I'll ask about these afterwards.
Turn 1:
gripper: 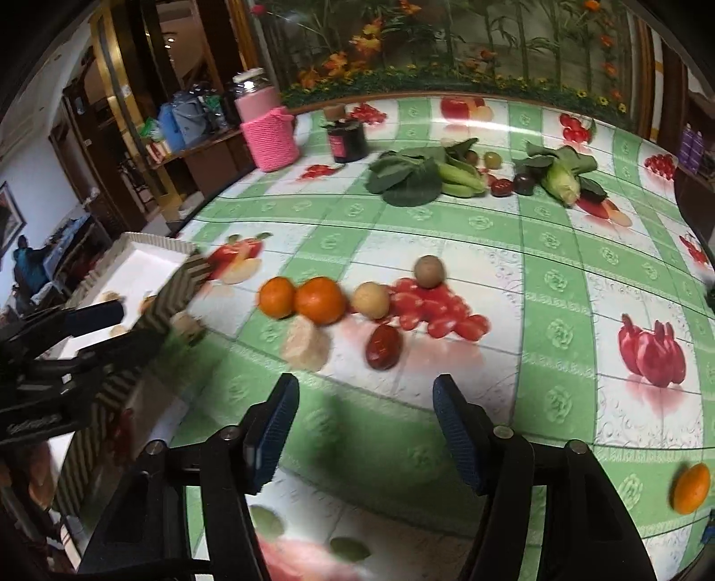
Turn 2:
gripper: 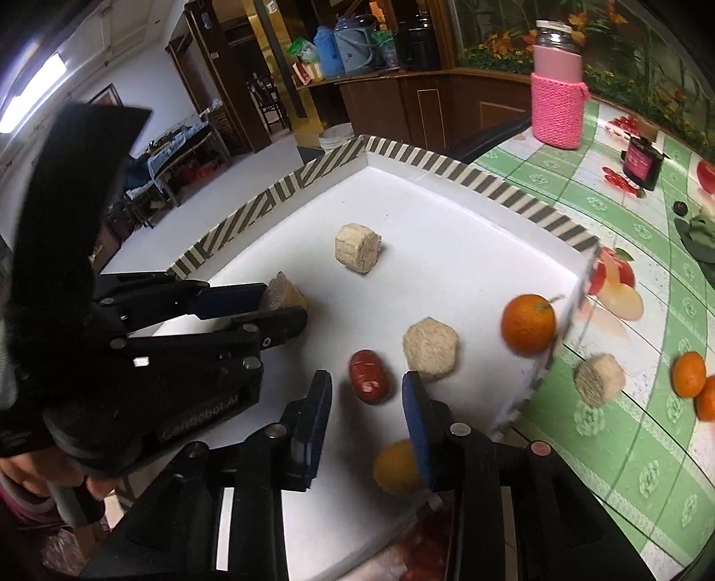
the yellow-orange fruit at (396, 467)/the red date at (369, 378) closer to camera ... the yellow-orange fruit
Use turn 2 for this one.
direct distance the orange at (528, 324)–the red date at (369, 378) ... 8.1 centimetres
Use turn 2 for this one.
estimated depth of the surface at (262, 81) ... 286.5 centimetres
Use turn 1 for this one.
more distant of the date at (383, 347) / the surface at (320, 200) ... the surface at (320, 200)
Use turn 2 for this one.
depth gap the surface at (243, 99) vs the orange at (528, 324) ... 231.5 centimetres
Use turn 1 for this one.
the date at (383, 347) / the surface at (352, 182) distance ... 24.1 centimetres
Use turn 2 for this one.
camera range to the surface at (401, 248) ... 18.5 centimetres
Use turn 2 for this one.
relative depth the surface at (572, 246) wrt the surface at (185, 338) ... 5.2 centimetres
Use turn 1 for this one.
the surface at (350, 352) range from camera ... 16.8 centimetres
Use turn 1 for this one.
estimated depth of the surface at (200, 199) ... 155.2 centimetres
